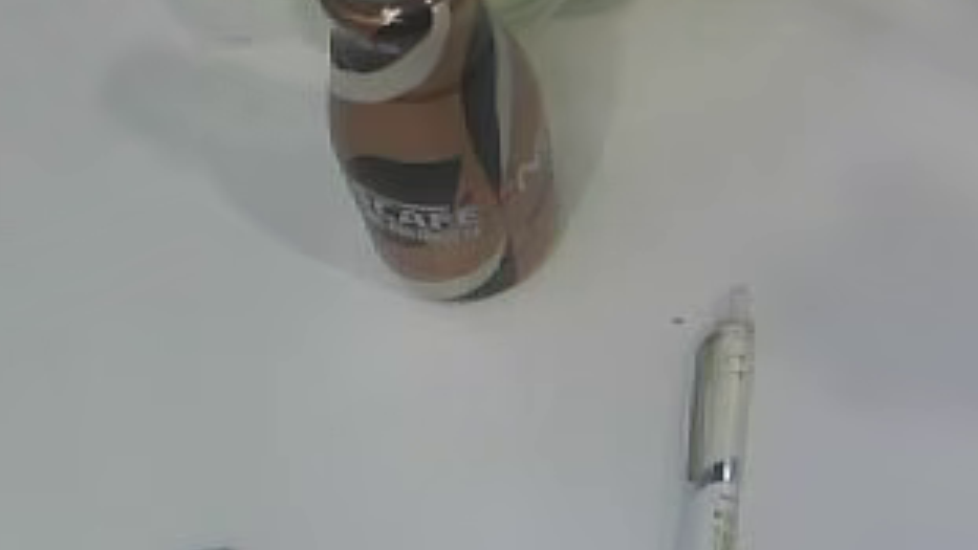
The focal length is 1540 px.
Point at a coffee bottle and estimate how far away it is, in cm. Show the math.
Position in the image: (438, 124)
Edge pixels: (332, 101), (505, 33)
Size in pixels = √((505 − 332)² + (101 − 33)²) = 186 px
True size ≈ 4.6 cm
Depth = focal length × true size ÷ size in pixels = 1540 × 4.6 ÷ 186 = 38.1 cm
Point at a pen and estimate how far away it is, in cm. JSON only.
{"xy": [718, 413], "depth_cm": 44.0}
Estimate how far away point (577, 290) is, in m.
0.468
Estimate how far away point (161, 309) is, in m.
0.471
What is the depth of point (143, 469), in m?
0.449
